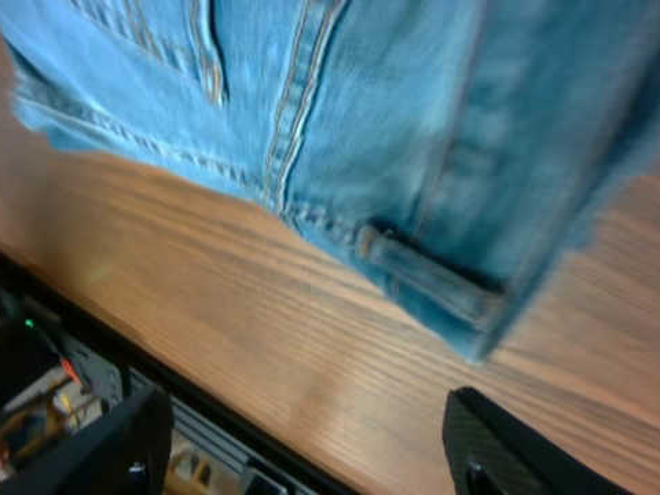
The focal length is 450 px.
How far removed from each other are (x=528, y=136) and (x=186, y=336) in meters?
0.277

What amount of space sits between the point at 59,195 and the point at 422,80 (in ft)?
0.940

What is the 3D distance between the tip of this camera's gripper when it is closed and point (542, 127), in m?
0.129

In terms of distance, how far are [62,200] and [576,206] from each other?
1.097 feet

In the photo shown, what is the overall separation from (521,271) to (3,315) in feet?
1.394

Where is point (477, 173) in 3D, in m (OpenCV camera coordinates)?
(0.058, -0.029, 0.179)

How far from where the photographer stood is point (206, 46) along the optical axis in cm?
20.1

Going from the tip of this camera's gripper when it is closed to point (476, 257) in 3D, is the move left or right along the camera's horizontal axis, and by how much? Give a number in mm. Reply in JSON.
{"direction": "right", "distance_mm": 68}

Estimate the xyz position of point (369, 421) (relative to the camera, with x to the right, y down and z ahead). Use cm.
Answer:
(2.5, 11.3, 29.0)

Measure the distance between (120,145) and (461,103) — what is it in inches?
7.88

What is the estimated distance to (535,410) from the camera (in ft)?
0.740

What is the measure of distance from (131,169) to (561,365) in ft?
0.853

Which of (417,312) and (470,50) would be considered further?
(417,312)

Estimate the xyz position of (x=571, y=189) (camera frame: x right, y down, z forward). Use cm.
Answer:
(8.8, -2.1, 16.7)

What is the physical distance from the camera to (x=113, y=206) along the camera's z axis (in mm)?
301

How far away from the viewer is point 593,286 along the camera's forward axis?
182mm

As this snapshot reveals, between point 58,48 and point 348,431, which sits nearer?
point 58,48

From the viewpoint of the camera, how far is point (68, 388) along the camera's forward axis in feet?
1.393

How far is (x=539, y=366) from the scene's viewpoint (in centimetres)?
21.2

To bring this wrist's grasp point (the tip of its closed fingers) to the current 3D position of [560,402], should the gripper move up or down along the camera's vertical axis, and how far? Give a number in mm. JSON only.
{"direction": "down", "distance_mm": 39}

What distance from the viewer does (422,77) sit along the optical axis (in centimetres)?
16.9

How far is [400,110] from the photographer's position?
17.9 centimetres

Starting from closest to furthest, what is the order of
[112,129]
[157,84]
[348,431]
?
[157,84], [112,129], [348,431]

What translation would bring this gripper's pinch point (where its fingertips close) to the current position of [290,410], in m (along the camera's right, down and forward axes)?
(-0.024, 0.085, 0.231)

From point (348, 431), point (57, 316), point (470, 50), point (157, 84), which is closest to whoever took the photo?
point (470, 50)

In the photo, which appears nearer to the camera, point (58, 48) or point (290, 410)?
point (58, 48)

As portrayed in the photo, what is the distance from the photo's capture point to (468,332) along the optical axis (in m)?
0.218
